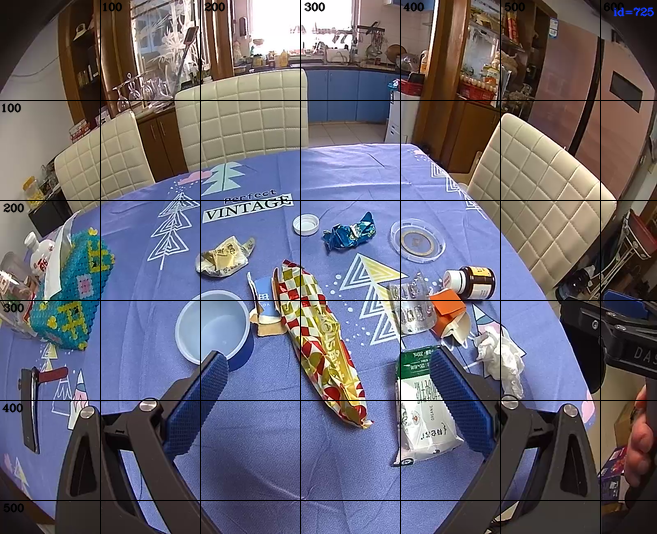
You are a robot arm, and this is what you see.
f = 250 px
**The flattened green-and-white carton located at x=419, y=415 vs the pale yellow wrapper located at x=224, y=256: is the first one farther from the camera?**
no

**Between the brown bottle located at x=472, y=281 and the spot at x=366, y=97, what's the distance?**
roughly 123 inches

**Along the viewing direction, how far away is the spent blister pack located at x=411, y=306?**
roughly 12 inches

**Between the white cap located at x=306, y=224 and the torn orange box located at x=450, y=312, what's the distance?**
roughly 10 inches

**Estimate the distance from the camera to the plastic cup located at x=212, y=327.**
roughly 11 inches

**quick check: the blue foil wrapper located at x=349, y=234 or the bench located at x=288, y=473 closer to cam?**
the bench

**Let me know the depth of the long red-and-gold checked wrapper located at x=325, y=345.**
roughly 10 inches

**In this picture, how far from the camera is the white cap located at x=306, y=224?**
roughly 15 inches

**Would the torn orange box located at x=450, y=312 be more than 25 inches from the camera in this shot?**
no

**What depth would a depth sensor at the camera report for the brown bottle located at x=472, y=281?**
roughly 11 inches

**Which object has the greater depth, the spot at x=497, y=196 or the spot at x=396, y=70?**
the spot at x=396, y=70

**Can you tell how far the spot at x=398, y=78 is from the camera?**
roughly 90 inches

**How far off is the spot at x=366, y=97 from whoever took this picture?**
roughly 98 inches

